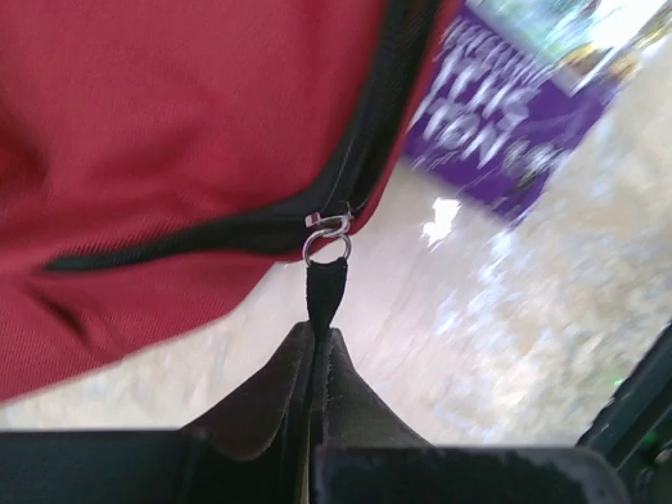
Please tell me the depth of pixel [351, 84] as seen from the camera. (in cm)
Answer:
about 14.2 cm
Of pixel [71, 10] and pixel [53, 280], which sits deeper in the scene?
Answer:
pixel [53, 280]
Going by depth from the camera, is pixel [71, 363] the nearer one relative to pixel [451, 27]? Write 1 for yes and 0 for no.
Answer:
0
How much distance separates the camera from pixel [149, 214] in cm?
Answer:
about 17.4 cm
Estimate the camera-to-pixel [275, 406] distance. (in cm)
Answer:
about 8.5 cm
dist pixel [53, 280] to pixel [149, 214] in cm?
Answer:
about 4.5 cm
